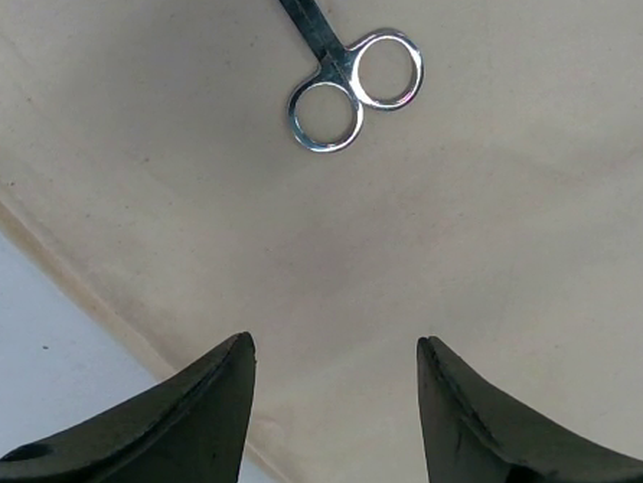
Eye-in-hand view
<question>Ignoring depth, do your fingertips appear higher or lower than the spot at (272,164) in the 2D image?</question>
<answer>Lower</answer>
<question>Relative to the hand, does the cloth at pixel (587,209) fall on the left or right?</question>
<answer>Right</answer>
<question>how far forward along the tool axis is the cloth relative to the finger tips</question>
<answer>4.1 in</answer>
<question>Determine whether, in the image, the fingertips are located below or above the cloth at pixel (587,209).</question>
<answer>Below</answer>
